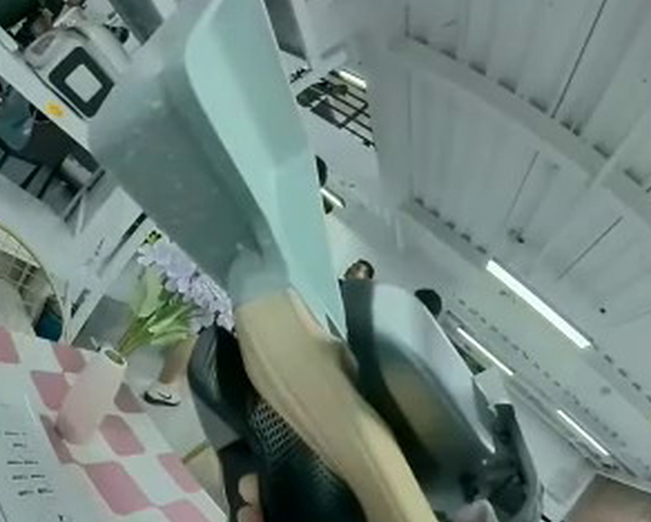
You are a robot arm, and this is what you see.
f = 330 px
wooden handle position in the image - (x=322, y=398)
